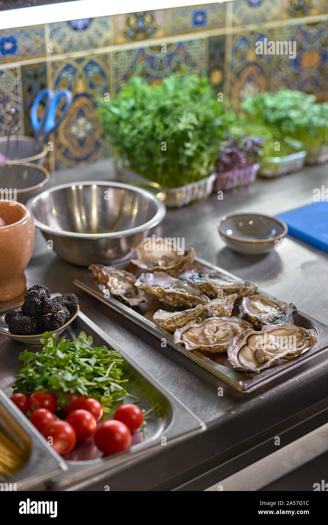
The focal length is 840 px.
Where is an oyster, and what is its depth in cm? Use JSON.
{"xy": [268, 346], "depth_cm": 111.7}
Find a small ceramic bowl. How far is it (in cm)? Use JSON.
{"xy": [252, 232], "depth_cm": 141.0}
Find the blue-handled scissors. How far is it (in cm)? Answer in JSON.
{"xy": [48, 111], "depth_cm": 150.9}
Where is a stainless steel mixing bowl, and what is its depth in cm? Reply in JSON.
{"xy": [96, 220], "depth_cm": 138.9}
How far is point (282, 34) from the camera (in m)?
1.874
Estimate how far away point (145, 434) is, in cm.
103.3
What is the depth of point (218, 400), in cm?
107.5
